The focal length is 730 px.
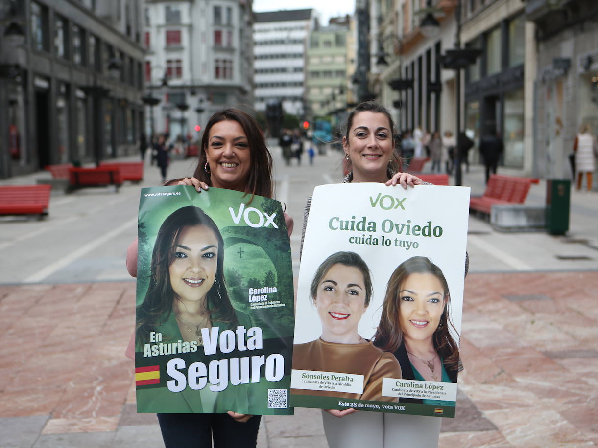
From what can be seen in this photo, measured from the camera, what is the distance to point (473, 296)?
314 inches

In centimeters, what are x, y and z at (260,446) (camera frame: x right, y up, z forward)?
(-21, -124, 405)

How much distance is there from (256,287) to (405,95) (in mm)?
59990

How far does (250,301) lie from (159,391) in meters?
0.44

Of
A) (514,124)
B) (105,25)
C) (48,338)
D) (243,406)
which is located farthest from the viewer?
(105,25)

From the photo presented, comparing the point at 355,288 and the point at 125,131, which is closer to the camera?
the point at 355,288

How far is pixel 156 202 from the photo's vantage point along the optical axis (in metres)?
2.60

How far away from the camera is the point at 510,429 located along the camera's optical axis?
4.22 meters

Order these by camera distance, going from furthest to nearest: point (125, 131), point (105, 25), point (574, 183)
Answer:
1. point (125, 131)
2. point (105, 25)
3. point (574, 183)

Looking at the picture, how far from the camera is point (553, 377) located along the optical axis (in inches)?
202

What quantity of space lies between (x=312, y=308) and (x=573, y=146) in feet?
65.5

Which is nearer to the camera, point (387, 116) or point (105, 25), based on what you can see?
point (387, 116)

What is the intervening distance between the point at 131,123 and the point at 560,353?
177 ft

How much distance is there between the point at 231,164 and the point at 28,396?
116 inches

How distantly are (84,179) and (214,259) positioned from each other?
21.3m

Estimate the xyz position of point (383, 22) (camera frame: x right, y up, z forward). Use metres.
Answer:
(8.29, 19.88, 71.82)

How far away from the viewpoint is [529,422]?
4.31 metres

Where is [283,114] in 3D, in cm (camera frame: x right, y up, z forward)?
(-8, 57, 375)

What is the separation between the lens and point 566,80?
23.0 metres

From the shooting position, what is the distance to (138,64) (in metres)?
56.8

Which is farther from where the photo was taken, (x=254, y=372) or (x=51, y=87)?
(x=51, y=87)

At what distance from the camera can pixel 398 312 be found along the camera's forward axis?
8.40 feet

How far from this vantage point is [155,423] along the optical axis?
437 cm
